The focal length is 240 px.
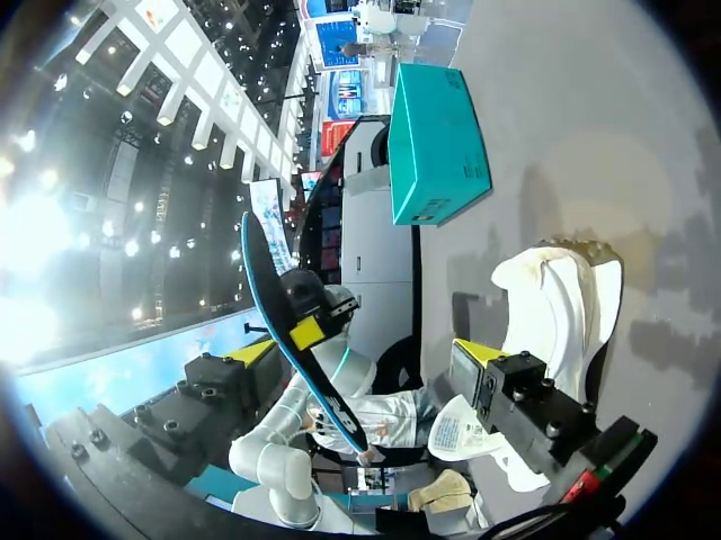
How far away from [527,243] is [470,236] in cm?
20.6

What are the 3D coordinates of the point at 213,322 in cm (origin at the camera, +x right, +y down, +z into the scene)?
(-389.7, 161.0, 507.9)

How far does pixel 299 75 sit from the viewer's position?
20.145 ft

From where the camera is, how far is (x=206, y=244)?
4979 mm

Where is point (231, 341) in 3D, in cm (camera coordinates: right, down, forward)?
(-369.9, 226.2, 557.3)

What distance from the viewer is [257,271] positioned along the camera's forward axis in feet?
0.608

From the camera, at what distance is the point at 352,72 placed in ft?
19.414

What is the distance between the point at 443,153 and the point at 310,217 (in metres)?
2.551

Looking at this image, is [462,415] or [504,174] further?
[504,174]

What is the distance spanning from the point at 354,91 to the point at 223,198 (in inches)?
192.06

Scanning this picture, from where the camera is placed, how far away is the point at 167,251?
393.1cm

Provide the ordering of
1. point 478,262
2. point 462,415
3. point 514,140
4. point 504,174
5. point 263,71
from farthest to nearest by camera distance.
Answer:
1. point 263,71
2. point 478,262
3. point 504,174
4. point 514,140
5. point 462,415

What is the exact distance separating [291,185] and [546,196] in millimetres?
7069

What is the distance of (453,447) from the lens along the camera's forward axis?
0.481ft

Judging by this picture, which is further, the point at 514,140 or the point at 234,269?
the point at 234,269

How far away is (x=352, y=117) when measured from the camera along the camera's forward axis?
599.4 cm

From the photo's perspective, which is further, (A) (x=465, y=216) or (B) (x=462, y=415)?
(A) (x=465, y=216)

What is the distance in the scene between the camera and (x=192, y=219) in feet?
14.802

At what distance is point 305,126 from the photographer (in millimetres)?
6565

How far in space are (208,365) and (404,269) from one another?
265.4cm

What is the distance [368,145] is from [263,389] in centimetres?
303.6

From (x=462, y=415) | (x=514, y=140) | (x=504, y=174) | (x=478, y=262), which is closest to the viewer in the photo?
(x=462, y=415)

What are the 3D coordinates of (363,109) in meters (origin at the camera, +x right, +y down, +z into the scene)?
(-0.067, -4.267, 5.844)
